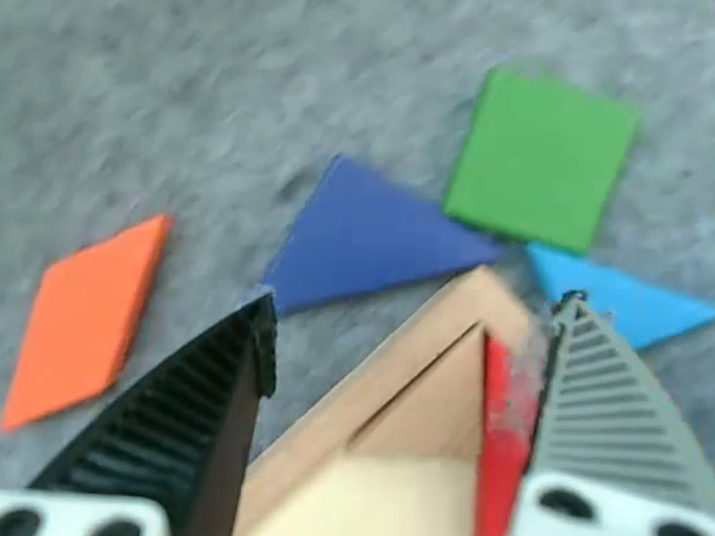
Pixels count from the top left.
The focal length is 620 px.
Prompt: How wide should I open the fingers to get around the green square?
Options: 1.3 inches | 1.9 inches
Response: 1.3 inches

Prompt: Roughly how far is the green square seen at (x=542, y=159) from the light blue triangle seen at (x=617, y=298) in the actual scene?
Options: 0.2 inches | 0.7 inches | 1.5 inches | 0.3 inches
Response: 1.5 inches

